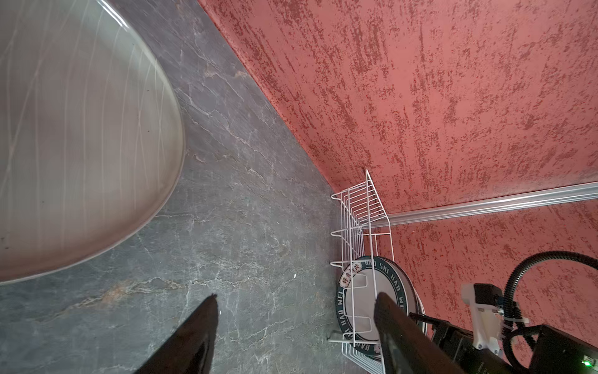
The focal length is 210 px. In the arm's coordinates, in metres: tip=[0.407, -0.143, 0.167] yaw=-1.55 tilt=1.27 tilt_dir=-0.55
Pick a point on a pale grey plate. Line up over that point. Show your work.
Pale grey plate: pixel (81, 129)
Going straight down, the gripper lands at: (118, 305)
Offset right in the image ≈ -0.064 m
Offset up in the image ≈ 0.114 m
Image right, in the arm's axes = (cos(yaw), sin(yaw)) = (cos(-1.55), sin(-1.55)) = (0.021, -1.000)
Image up, in the arm's axes = (-sin(yaw), cos(yaw)) = (1.000, 0.021)
Move = offset right · image right + offset up · image up = -0.064 · (0.021, -1.000) + 0.114 · (1.000, 0.021) = (0.113, 0.066) m
Target = tip + move = (0.407, -0.143) + (0.113, 0.066) = (0.520, -0.077) m
Length of the move = √(0.113² + 0.066²) = 0.131 m
Already lined up (within 0.02 m)? 0.131 ≥ 0.02, so no
